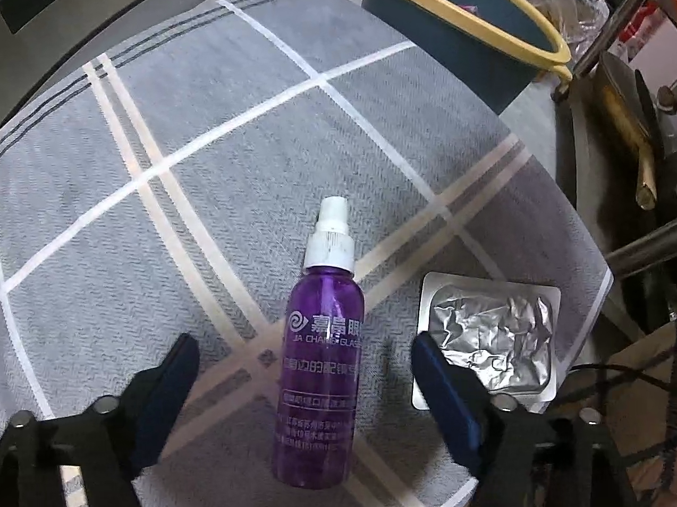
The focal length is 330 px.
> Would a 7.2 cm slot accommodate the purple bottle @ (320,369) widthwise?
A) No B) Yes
B) Yes
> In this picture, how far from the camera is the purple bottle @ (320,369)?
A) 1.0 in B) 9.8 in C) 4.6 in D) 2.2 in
C) 4.6 in
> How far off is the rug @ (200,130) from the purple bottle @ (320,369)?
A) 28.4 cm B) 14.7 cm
B) 14.7 cm
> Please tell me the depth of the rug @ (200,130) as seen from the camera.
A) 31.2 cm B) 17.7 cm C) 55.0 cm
B) 17.7 cm
